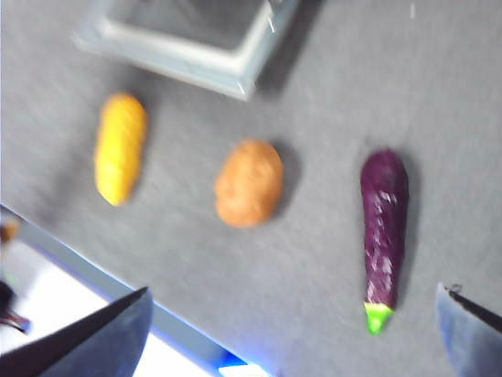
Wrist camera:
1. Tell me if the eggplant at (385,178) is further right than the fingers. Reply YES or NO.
YES
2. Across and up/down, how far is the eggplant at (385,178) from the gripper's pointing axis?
3.0 inches to the right, 1.1 inches down
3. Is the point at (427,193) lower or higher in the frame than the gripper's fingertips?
Higher
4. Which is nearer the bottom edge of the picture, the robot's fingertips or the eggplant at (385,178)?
The robot's fingertips
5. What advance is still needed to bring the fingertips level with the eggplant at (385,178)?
Approx. 9.5 inches
